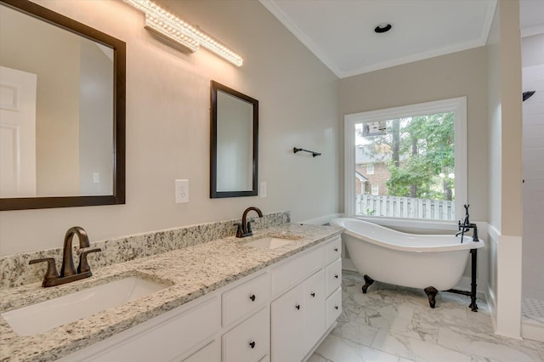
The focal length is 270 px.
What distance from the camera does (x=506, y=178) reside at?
204cm

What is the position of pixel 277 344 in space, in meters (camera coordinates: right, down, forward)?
(0.03, 0.83, 1.34)

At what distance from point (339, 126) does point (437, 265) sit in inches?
81.4

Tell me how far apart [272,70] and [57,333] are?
2196mm

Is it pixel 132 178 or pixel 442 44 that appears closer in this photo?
pixel 132 178

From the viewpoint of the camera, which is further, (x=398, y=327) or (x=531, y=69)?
(x=531, y=69)

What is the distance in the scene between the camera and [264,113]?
219cm

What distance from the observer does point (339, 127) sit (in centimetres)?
371

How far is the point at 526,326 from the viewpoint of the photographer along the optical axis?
80.0 inches

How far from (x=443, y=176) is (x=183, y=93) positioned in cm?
302

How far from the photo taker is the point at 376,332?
6.89 feet

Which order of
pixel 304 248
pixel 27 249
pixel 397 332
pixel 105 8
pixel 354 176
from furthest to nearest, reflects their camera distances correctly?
pixel 354 176 → pixel 397 332 → pixel 304 248 → pixel 105 8 → pixel 27 249

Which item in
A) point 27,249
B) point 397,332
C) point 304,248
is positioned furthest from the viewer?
point 397,332

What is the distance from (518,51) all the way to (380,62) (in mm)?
1536

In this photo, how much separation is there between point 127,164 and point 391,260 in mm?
2516

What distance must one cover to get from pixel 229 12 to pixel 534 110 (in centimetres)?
301

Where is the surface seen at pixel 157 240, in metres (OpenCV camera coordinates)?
(-0.57, 0.29, 1.33)

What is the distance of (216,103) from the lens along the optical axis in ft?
5.57

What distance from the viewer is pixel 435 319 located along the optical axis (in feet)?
7.55

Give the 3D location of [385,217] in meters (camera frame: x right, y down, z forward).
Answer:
(1.47, 0.48, 3.45)

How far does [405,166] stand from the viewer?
3342 mm

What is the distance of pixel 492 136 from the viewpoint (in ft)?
8.33

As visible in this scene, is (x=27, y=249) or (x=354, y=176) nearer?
(x=27, y=249)
